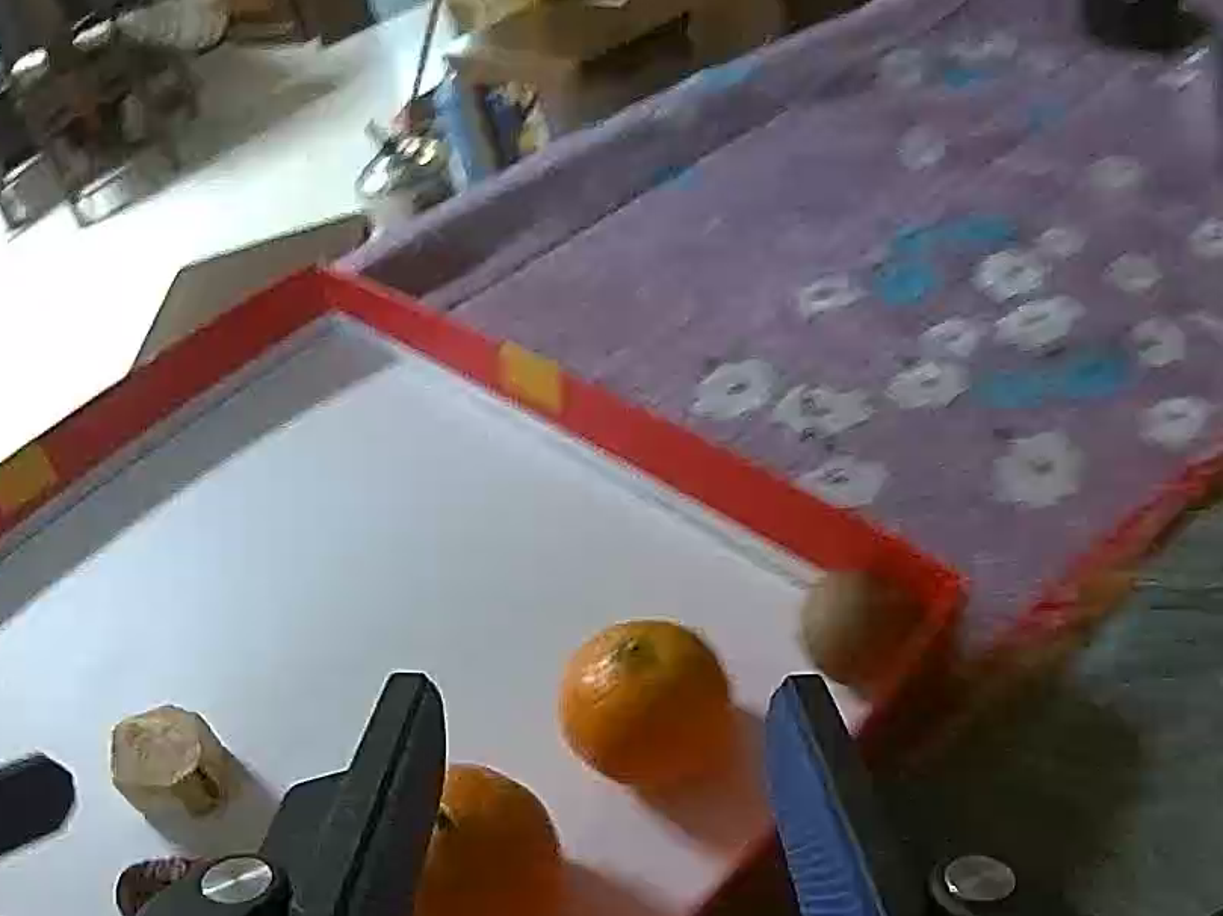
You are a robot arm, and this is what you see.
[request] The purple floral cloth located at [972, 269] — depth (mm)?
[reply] 286 mm
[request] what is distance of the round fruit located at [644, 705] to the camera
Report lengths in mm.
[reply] 165 mm
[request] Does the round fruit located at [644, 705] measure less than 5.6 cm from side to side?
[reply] yes
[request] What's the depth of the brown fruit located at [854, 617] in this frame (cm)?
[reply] 17.8 cm
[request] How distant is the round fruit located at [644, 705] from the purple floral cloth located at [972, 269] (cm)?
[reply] 20.0 cm
